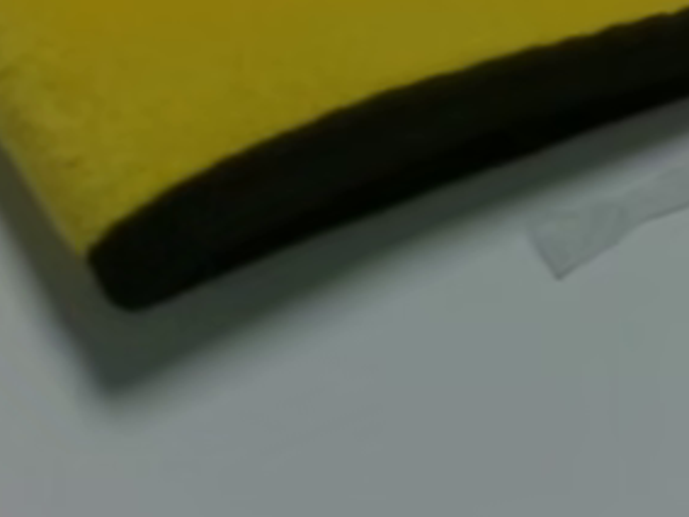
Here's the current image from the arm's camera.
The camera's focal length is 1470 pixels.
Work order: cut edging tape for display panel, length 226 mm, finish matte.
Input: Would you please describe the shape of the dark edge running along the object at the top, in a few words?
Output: A long, gently curved band
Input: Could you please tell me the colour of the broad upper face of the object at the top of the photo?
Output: Yellow
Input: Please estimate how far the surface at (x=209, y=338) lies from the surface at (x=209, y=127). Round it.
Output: 4 centimetres
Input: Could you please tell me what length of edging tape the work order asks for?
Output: 226 mm
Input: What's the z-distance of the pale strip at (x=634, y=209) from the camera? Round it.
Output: 23 centimetres
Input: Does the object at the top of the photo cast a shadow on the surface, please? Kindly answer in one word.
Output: Yes
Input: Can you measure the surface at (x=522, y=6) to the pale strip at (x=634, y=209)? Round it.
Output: 5 centimetres
